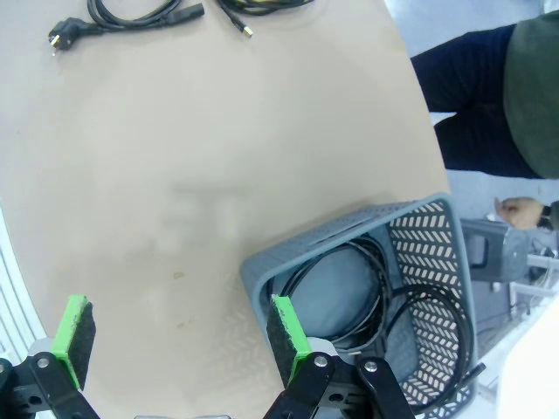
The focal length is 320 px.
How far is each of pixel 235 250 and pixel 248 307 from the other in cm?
6.9

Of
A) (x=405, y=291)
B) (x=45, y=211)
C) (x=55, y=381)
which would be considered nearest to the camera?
(x=55, y=381)

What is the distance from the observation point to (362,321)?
1.287 ft

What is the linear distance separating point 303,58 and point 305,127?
93 mm

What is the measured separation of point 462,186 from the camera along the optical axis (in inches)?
48.29

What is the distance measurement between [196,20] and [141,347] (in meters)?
0.405

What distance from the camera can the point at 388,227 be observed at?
1.297 feet

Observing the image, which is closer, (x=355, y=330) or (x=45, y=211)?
(x=45, y=211)

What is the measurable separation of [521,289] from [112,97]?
1.517 m

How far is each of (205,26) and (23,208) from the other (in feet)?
1.042

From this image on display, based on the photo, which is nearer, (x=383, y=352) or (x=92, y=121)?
(x=92, y=121)

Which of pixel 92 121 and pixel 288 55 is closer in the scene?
pixel 92 121

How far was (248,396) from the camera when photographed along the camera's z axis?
35.8cm

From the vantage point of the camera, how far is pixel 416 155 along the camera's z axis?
1.292 ft

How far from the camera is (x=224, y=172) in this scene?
34.5 centimetres

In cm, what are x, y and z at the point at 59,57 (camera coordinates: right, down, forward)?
(-28.0, -20.2, 29.7)

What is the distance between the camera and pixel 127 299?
327mm

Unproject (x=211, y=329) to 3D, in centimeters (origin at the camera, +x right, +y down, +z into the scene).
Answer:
(-7.9, 13.3, 34.7)

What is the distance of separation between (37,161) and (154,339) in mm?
259

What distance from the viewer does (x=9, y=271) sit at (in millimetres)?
284

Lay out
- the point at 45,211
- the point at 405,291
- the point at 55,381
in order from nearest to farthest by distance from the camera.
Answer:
the point at 55,381, the point at 45,211, the point at 405,291

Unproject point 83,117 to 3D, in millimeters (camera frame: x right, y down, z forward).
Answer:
(-231, -115, 310)

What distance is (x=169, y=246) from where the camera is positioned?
0.336 meters
